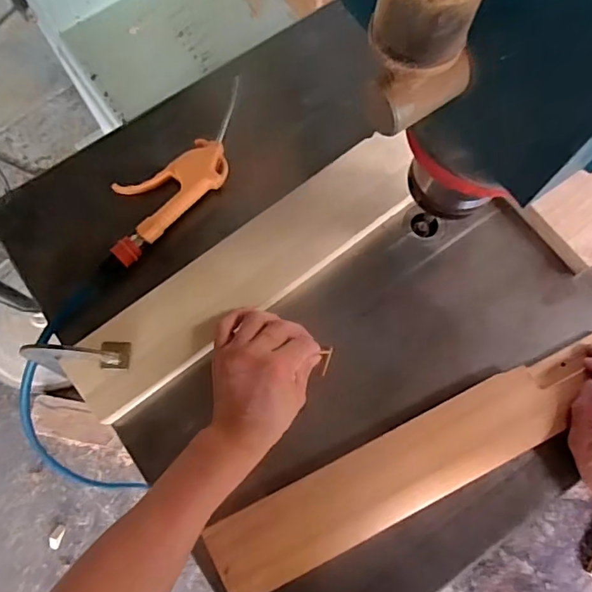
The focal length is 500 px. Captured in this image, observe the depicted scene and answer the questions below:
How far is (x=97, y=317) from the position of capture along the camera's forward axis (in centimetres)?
52.6

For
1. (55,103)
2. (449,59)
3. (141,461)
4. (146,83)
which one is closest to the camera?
(449,59)

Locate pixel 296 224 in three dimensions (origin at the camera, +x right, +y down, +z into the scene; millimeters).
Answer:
(0, -72, 537)

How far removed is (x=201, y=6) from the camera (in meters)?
0.95

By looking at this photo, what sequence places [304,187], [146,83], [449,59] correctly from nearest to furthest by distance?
1. [449,59]
2. [304,187]
3. [146,83]

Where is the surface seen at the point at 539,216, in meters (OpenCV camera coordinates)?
(0.254, -0.080, 0.543)

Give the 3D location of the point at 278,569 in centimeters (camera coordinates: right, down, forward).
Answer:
(-1.6, 25.5, 44.2)

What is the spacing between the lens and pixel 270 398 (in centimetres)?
42.7

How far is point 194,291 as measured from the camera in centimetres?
49.7

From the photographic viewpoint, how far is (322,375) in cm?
50.6

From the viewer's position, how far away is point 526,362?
516 millimetres

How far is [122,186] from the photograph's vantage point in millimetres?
562

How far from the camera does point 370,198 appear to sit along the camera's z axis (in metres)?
0.54

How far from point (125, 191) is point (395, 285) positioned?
0.31m

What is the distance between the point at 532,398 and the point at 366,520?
0.20m

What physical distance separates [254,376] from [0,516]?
4.287ft

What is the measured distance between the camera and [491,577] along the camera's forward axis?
1277 mm

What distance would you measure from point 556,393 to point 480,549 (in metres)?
0.17

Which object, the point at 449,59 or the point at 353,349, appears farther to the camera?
the point at 353,349

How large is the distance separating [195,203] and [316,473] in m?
0.32

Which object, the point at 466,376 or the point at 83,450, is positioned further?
the point at 83,450

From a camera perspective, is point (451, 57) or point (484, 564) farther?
point (484, 564)

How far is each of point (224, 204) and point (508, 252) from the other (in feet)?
1.05
